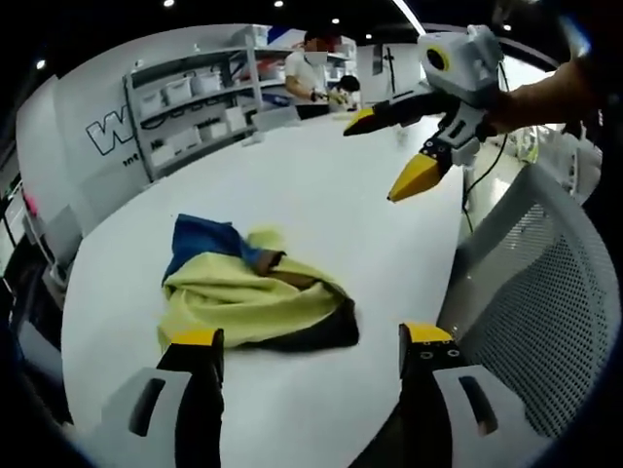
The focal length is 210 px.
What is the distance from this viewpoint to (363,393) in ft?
0.451

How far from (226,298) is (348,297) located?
129mm

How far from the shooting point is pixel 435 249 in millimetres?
260

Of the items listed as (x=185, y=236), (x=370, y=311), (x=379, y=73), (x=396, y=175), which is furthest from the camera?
(x=379, y=73)

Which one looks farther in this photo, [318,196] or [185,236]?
[318,196]

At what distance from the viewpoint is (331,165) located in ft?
1.800

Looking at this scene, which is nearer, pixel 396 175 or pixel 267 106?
pixel 396 175

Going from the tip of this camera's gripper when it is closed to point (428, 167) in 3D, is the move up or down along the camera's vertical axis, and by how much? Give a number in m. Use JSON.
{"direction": "up", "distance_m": 0.104}

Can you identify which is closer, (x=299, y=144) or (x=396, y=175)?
(x=396, y=175)

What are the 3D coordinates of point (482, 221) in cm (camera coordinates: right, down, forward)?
(23.4, -1.7, 21.9)

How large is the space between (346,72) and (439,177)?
15.451 ft

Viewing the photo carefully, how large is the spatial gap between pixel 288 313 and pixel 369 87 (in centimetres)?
568.2

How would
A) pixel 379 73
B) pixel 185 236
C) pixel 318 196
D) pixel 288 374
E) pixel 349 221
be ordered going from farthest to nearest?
pixel 379 73
pixel 318 196
pixel 349 221
pixel 185 236
pixel 288 374

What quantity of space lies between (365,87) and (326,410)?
5809 mm

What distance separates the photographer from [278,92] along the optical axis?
3.027 meters

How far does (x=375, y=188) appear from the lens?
0.414 meters

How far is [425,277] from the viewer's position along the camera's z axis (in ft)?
0.743

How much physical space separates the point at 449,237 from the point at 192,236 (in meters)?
0.387

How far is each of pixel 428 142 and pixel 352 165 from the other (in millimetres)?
400

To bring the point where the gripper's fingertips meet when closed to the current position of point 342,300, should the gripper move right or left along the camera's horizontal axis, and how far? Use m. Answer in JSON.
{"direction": "right", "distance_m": 0.030}

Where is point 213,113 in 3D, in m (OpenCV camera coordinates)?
(-1.448, -1.711, 2.330)

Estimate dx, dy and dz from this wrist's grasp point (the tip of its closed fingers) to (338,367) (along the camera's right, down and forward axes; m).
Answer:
(0.024, 0.072, 0.038)

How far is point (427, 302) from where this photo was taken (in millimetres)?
199

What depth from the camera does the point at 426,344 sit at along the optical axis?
78 mm

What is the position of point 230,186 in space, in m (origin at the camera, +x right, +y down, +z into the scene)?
(-0.236, -0.131, 0.531)

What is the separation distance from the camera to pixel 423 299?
203 millimetres

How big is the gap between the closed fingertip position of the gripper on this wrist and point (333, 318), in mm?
80
